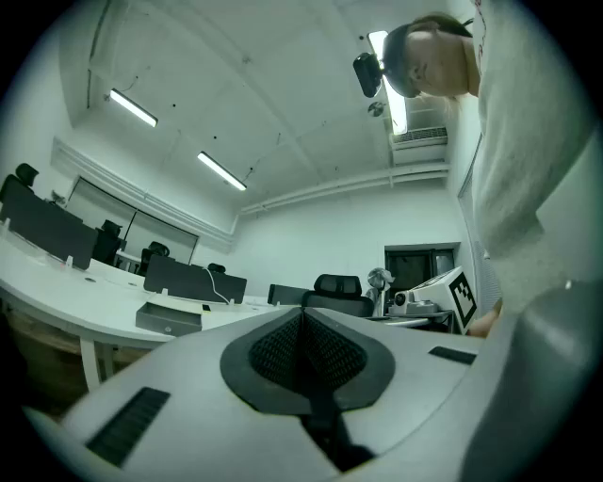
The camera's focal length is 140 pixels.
For this image, determine the depth of the surface at (x=379, y=179). No need to be exact.
2.2 m
How far is the surface at (x=248, y=123) from where the picture was taken? No need to be exact.
2.1 m
So how far away from us is the surface at (x=308, y=123) in this picture? No need to be exact.
2.0 m
